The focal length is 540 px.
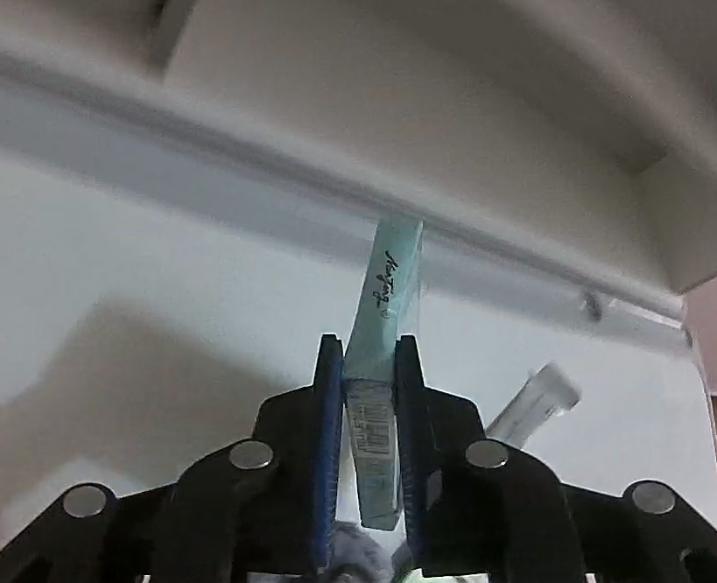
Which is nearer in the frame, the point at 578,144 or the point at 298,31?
the point at 298,31

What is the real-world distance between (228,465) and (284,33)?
276 mm

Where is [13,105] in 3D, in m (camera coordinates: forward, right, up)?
(0.186, -0.149, 0.075)

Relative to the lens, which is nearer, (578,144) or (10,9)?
(10,9)

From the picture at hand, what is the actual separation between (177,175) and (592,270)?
304 millimetres

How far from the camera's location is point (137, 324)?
0.19 meters

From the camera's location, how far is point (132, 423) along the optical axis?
0.581ft

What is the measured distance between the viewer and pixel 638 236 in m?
0.46

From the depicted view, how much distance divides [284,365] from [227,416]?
34 millimetres

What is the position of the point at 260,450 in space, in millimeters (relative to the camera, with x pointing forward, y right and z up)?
(86, -16, -27)

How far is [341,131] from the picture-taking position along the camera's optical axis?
0.936 feet

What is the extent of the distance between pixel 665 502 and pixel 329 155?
0.24 m

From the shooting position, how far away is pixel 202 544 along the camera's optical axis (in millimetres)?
65

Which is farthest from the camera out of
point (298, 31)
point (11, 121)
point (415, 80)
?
point (415, 80)

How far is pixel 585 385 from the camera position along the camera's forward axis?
32.8 cm

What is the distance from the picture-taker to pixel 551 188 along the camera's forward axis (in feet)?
1.29

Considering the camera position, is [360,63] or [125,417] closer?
[125,417]

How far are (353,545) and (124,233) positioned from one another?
5.75 inches

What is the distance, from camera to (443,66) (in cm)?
37.4

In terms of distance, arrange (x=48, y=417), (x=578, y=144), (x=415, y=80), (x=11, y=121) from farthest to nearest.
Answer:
1. (x=578, y=144)
2. (x=415, y=80)
3. (x=11, y=121)
4. (x=48, y=417)

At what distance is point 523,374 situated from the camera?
0.976 ft

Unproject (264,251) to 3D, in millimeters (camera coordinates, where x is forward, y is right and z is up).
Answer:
(234, -41, 17)

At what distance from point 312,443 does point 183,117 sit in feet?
0.63
